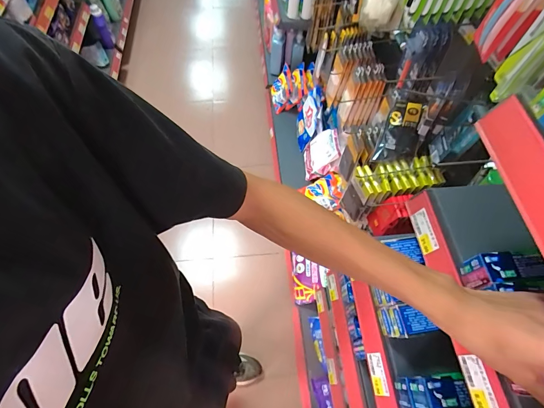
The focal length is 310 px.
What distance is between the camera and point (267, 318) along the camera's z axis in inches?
51.26

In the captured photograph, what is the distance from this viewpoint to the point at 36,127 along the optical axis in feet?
0.60

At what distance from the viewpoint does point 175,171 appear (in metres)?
0.28

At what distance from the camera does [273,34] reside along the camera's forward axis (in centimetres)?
173.4

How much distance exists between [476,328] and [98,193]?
33.8 cm

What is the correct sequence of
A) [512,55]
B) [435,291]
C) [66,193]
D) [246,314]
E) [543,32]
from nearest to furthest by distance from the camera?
[66,193] → [435,291] → [543,32] → [512,55] → [246,314]

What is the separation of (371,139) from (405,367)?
24.72 inches

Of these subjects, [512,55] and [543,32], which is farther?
[512,55]

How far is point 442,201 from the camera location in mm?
437

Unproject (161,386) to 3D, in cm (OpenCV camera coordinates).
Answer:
(-10.3, 17.0, 28.9)

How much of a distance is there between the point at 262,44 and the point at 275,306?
1.62 metres

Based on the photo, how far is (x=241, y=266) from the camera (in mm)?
1424

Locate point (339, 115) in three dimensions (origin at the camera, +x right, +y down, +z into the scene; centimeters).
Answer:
(27.3, -35.7, 122.7)

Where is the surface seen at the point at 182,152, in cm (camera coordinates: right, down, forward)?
(-8.2, -4.8, 28.1)

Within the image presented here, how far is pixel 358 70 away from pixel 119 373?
1046 mm

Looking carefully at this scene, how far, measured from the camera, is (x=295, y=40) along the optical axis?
1.61 metres

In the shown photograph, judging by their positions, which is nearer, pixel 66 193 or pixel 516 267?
pixel 66 193

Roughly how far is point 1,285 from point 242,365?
3.831 ft

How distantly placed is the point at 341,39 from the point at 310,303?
102.2 centimetres

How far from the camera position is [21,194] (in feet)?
0.57

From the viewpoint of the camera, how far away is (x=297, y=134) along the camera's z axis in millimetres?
1560

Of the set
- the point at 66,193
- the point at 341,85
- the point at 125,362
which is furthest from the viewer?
the point at 341,85
